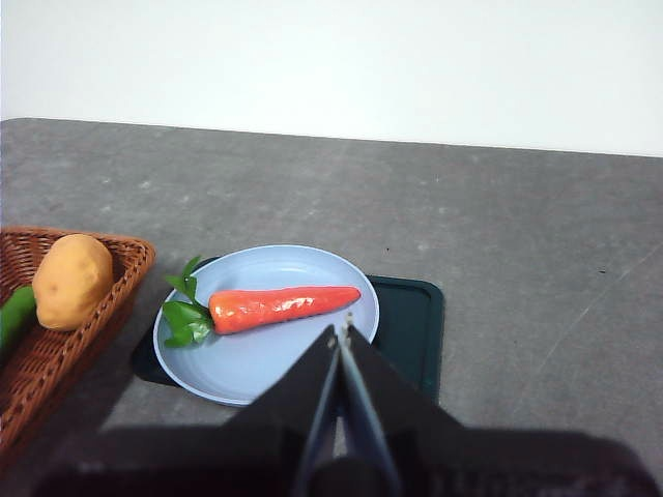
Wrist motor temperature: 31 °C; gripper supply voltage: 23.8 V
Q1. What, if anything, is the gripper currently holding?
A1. Nothing

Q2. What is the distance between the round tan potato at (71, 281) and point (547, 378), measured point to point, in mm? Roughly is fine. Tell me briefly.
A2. They're about 415 millimetres apart.

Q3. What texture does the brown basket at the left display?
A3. The basket displays a woven, wicker-like texture.

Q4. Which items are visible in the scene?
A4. The scene contains a pale plate bearing an orange-red vegetable with green leaves, a dark tray beneath the plate, and a brown basket holding a rounded tan item and a green item.

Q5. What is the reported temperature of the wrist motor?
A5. 31 °C

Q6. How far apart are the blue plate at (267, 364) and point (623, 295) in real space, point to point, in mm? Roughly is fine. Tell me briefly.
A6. Looks like 355 millimetres.

